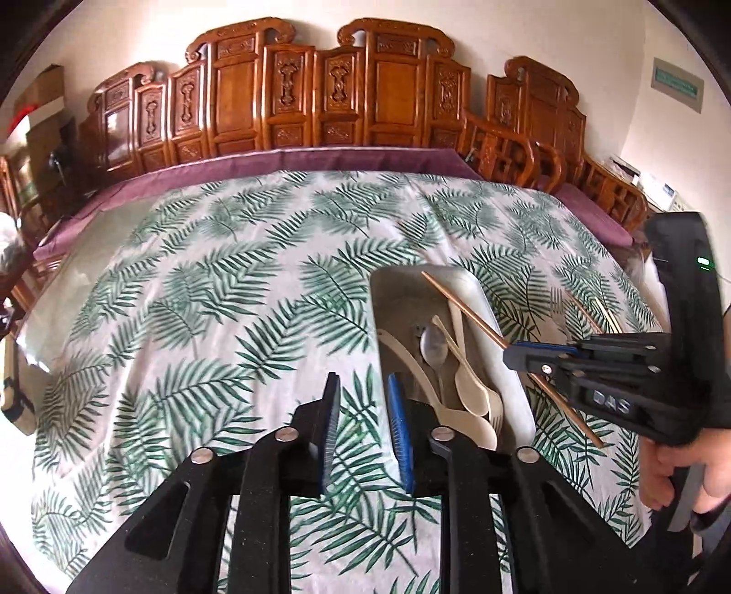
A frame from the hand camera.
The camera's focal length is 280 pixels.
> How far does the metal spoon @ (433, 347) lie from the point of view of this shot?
278 millimeters.
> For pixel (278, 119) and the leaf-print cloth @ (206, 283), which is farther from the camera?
Pixel (278, 119).
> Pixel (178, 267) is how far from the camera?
354 millimeters.
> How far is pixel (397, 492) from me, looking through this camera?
196 millimeters.
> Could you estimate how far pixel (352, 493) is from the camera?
194 millimeters.
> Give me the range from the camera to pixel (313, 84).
886 millimeters.
